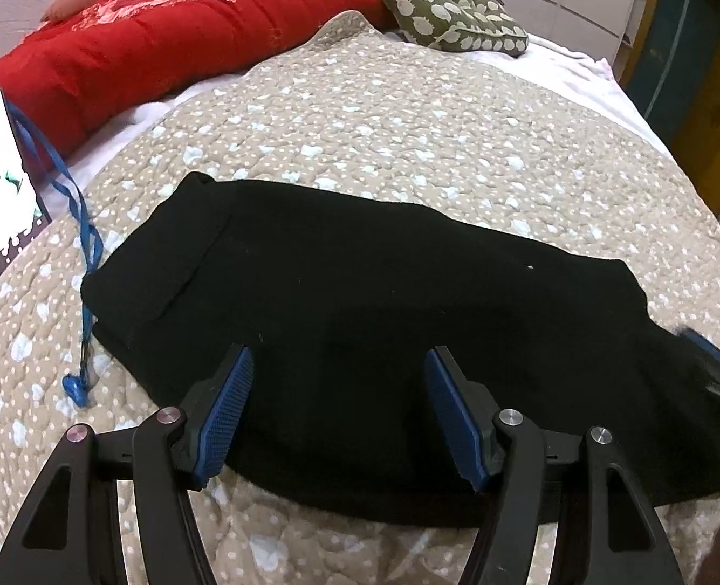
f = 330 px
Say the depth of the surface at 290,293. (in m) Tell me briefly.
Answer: Around 0.143 m.
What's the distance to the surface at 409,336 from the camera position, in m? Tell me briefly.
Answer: I'd estimate 0.138 m.
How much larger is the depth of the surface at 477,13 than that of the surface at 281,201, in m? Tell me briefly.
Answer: Close to 0.336 m.
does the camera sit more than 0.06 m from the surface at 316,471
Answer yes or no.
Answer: yes
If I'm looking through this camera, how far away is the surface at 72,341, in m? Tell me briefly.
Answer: That's 0.126 m.
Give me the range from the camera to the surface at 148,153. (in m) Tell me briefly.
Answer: Roughly 0.215 m.
